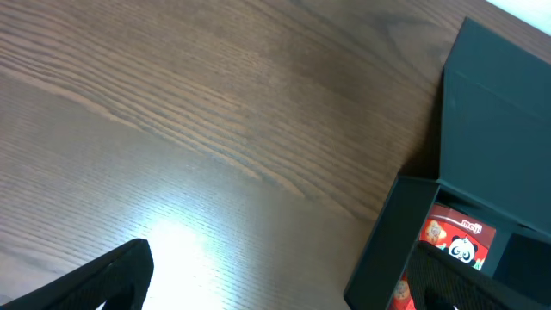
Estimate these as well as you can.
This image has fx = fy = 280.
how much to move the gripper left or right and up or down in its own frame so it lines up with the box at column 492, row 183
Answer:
right by 25.1 cm, down by 9.9 cm
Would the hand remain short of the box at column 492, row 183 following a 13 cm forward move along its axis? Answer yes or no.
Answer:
yes
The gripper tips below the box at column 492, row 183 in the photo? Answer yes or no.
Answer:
yes
